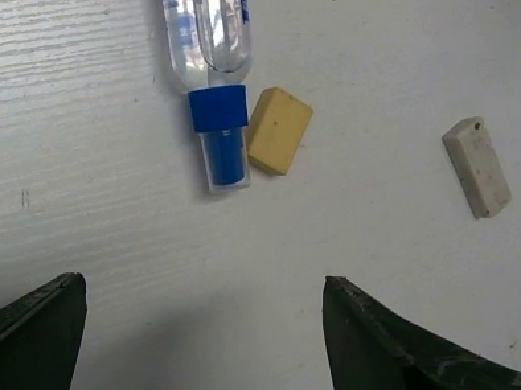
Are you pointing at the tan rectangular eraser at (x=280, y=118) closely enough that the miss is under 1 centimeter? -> No.
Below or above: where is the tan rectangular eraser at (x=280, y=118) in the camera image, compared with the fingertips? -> Above.
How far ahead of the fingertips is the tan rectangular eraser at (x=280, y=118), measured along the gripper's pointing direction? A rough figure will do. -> 10 centimeters.
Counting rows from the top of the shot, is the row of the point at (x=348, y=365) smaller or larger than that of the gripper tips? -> Larger.
